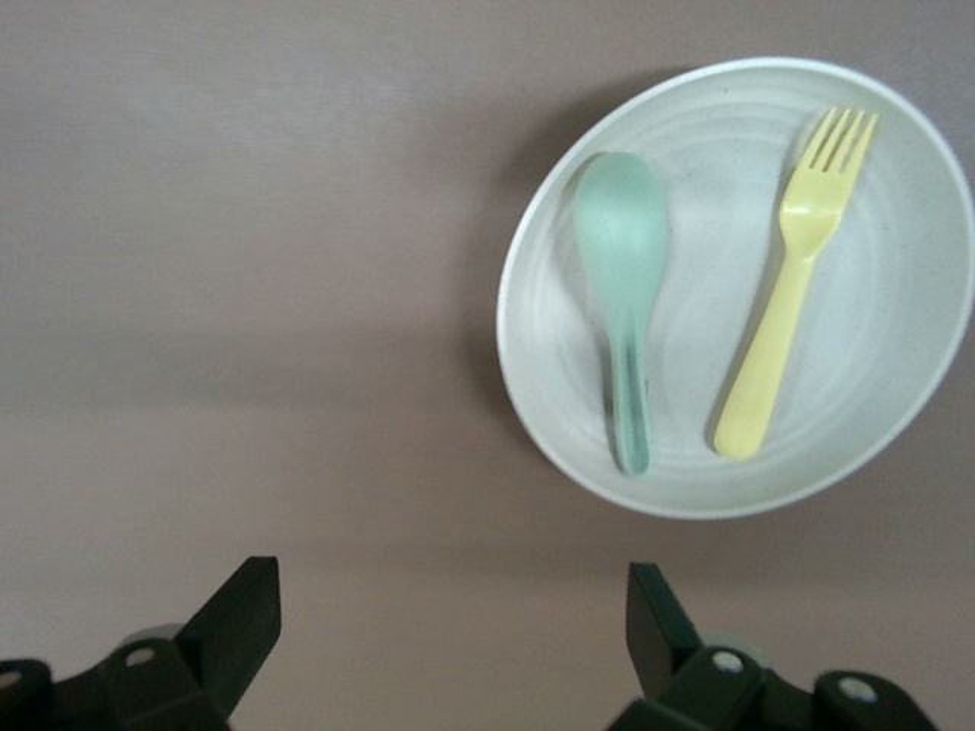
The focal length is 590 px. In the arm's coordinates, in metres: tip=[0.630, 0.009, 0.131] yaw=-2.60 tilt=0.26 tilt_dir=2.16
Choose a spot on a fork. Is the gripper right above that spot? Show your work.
Fork: pixel (786, 311)
Spot straight below the gripper: (467, 405)
Error right in the picture: about 0.146 m
Error up in the picture: about 0.049 m
Picture right, in the arm's axes = (cos(yaw), sin(yaw)) = (cos(-2.60), sin(-2.60)) = (-0.857, -0.516)
Picture up, in the arm's axes = (-sin(yaw), cos(yaw)) = (0.516, -0.857)
Move = error right * picture right + error up * picture up = 0.146 * (-0.857, -0.516) + 0.049 * (0.516, -0.857) = (-0.100, -0.117) m
New position = tip + move = (0.630, 0.009) + (-0.100, -0.117) = (0.530, -0.108) m
Distance to move = sqrt((-0.100)^2 + (-0.117)^2) = 0.154 m
Lined up (within 0.02 m)? 0.154 >= 0.02, so no
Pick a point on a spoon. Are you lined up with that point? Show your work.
Spoon: pixel (622, 259)
Spot straight below the gripper: (467, 405)
Error right in the picture: about 0.067 m
Error up in the picture: about 0.074 m
Picture right, in the arm's axes = (cos(yaw), sin(yaw)) = (cos(-2.60), sin(-2.60)) = (-0.857, -0.516)
Picture up, in the arm's axes = (-sin(yaw), cos(yaw)) = (0.516, -0.857)
Move = error right * picture right + error up * picture up = 0.067 * (-0.857, -0.516) + 0.074 * (0.516, -0.857) = (-0.019, -0.098) m
New position = tip + move = (0.630, 0.009) + (-0.019, -0.098) = (0.611, -0.089) m
Distance to move = sqrt((-0.019)^2 + (-0.098)^2) = 0.100 m
Lined up (within 0.02 m)? 0.100 >= 0.02, so no
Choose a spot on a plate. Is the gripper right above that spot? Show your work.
Plate: pixel (901, 379)
Spot straight below the gripper: (467, 405)
Error right in the picture: about 0.205 m
Error up in the picture: about 0.015 m
Picture right, in the arm's axes = (cos(yaw), sin(yaw)) = (cos(-2.60), sin(-2.60)) = (-0.857, -0.516)
Picture up, in the arm's axes = (-sin(yaw), cos(yaw)) = (0.516, -0.857)
Move = error right * picture right + error up * picture up = 0.205 * (-0.857, -0.516) + 0.015 * (0.516, -0.857) = (-0.168, -0.119) m
New position = tip + move = (0.630, 0.009) + (-0.168, -0.119) = (0.462, -0.110) m
Distance to move = sqrt((-0.168)^2 + (-0.119)^2) = 0.206 m
Lined up (within 0.02 m)? 0.206 >= 0.02, so no
